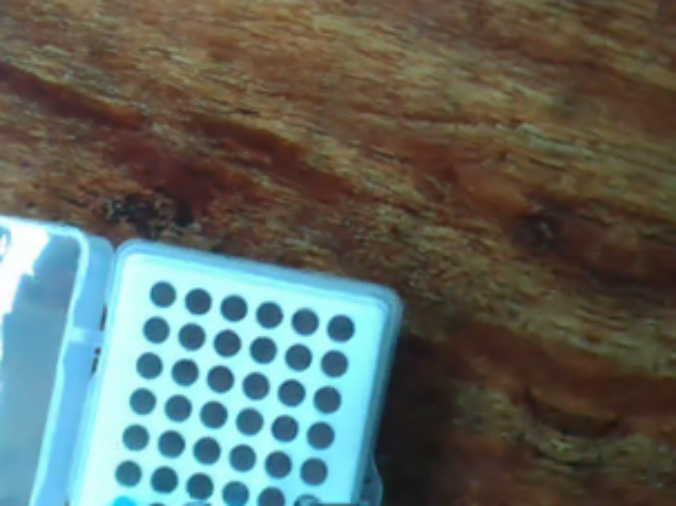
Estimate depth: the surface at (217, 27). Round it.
Roughly 35 cm
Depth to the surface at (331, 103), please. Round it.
Roughly 35 cm
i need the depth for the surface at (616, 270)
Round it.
Roughly 36 cm
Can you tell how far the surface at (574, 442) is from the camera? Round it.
Roughly 35 cm
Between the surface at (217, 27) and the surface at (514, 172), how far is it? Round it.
Roughly 11 cm
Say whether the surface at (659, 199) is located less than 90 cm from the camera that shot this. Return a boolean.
True
